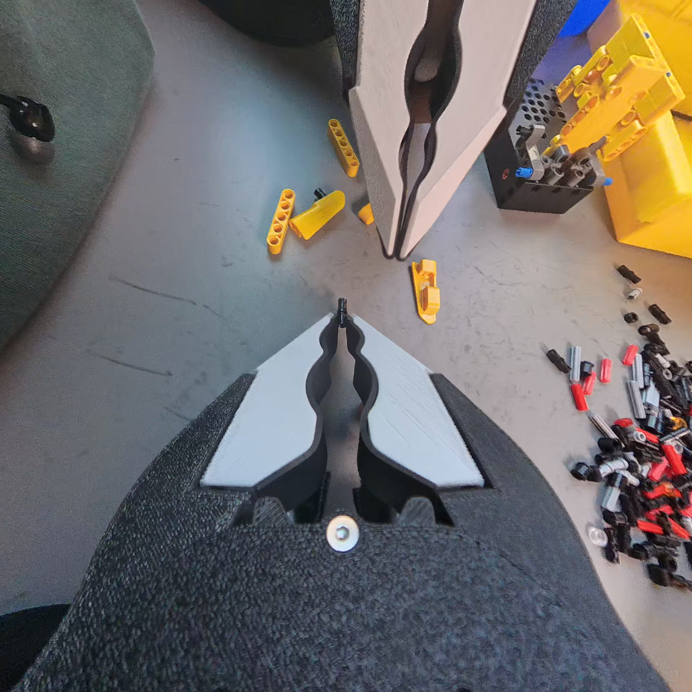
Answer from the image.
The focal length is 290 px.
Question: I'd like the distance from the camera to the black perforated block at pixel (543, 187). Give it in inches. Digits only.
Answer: 7.5

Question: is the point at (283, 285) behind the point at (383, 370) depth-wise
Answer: Yes

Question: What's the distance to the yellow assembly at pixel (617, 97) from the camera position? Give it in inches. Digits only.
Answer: 6.1

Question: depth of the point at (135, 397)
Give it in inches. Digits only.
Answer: 5.1

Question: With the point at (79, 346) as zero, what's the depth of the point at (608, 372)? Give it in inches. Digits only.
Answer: 2.1

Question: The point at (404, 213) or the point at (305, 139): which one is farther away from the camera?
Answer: point at (305, 139)

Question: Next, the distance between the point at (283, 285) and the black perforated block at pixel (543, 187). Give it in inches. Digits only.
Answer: 7.1

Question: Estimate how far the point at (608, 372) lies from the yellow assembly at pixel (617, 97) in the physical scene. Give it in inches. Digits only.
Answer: 6.1

